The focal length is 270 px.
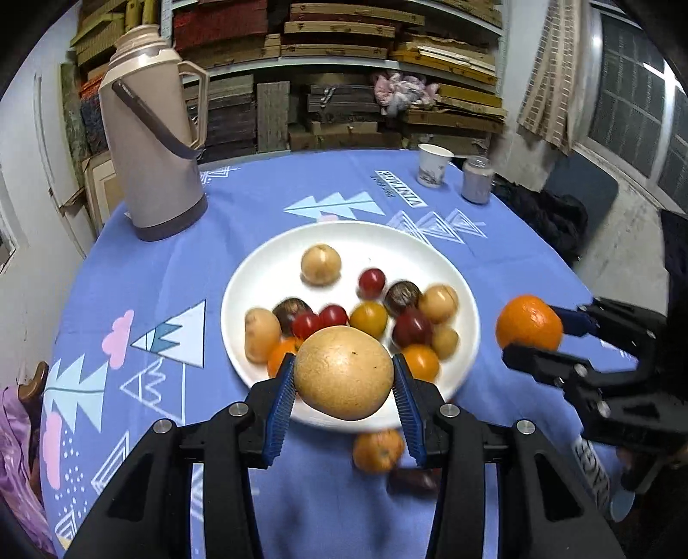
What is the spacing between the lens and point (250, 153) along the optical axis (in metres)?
1.213

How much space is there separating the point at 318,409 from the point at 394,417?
105 mm

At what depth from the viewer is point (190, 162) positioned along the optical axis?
348mm

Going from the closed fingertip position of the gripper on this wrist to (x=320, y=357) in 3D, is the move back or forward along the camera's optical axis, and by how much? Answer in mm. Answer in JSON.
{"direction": "back", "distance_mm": 27}

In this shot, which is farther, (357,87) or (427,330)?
(357,87)

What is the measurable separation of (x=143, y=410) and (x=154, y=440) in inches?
8.21

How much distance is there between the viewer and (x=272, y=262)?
30.4 centimetres

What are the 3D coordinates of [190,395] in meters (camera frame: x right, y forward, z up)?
(-0.148, 0.209, -0.098)

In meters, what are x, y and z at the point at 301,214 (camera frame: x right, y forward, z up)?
(-0.073, 0.418, 0.128)

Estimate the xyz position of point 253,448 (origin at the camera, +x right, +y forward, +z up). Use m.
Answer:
(-0.026, 0.063, -0.045)

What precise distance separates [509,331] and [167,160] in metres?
0.465

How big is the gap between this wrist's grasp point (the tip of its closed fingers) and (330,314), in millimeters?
110

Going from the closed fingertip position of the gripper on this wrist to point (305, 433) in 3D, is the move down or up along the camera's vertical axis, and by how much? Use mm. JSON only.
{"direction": "down", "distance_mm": 83}

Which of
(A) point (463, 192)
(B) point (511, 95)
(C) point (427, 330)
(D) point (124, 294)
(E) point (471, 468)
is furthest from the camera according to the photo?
(B) point (511, 95)

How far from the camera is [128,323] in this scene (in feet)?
0.831

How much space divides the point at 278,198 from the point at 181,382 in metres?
0.357

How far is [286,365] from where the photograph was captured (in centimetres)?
10.9

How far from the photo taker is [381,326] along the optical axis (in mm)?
236

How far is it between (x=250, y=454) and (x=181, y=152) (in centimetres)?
41.9

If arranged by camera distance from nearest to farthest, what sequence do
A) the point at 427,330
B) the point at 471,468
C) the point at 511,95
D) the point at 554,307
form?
1. the point at 471,468
2. the point at 554,307
3. the point at 427,330
4. the point at 511,95

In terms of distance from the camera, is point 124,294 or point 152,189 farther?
point 152,189

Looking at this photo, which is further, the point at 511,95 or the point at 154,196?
the point at 511,95

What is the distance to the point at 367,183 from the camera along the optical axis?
1.677 feet

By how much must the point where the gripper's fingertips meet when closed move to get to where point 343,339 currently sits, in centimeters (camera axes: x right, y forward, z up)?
(0.0, -2.1, 1.5)

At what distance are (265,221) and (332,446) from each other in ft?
1.121

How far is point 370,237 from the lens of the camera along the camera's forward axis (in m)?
0.342

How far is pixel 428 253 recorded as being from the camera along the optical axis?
0.315 m
